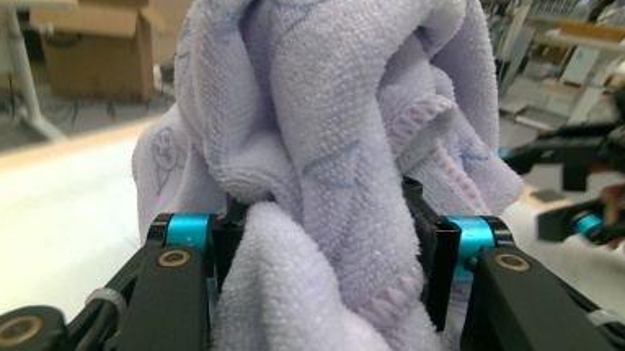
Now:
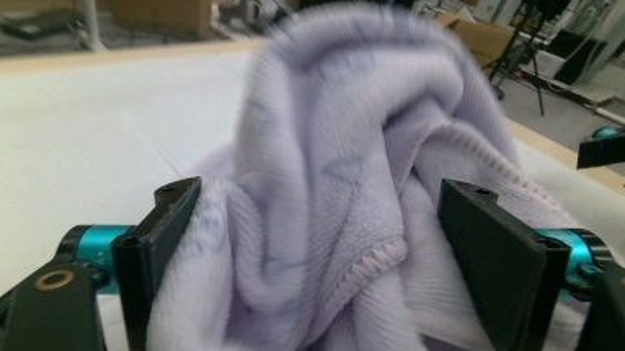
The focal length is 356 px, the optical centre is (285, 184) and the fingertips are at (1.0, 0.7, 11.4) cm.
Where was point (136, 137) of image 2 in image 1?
[103, 227]
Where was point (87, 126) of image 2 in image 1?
[58, 225]
